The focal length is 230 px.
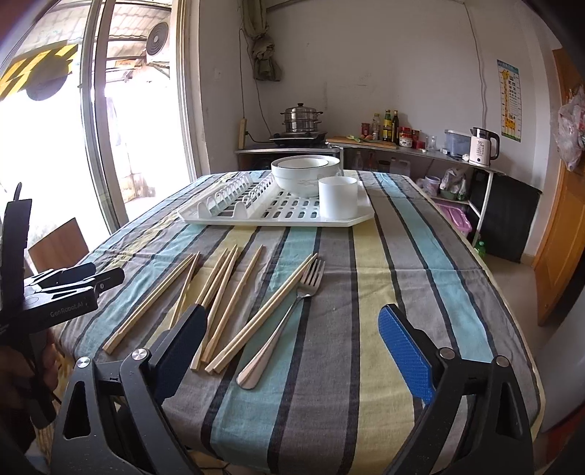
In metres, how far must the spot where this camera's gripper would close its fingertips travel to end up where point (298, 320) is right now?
0.089

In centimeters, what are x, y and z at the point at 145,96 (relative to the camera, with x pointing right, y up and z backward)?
(-189.7, 195.0, -199.2)

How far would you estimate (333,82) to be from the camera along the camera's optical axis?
4.570 feet

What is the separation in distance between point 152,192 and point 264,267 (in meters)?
3.392

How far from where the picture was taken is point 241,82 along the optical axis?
1300 mm

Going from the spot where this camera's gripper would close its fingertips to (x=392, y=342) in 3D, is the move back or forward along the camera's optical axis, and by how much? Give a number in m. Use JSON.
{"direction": "back", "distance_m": 0.043}

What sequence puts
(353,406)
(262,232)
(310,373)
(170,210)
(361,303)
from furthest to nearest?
(170,210) → (262,232) → (361,303) → (310,373) → (353,406)

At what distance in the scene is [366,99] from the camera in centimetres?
137.4

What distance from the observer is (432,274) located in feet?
0.814

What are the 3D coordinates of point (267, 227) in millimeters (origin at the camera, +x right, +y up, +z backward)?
(-40, 30, -381)

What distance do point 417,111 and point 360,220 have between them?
60.98 inches

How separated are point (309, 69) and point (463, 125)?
127.7 centimetres

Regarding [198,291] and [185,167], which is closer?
[198,291]

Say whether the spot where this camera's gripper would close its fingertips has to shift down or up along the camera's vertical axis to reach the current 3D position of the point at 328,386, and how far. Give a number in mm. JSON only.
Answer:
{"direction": "down", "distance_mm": 73}

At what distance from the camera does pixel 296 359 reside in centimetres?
17.3

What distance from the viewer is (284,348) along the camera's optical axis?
0.601 feet

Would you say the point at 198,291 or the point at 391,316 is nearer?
the point at 391,316

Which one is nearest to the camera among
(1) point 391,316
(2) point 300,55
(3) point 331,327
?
(1) point 391,316

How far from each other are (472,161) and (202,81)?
1709 millimetres

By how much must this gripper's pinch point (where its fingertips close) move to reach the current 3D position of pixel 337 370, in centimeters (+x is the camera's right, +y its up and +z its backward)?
(3.7, -6.6, -3.1)

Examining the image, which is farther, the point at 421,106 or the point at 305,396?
the point at 421,106

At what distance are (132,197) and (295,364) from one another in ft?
13.694

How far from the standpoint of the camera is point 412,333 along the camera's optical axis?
0.075m

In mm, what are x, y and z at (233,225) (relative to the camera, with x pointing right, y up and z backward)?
(-98, 35, -379)

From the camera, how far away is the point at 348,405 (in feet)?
0.432

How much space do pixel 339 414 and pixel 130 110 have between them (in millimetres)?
3403

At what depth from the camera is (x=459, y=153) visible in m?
1.108
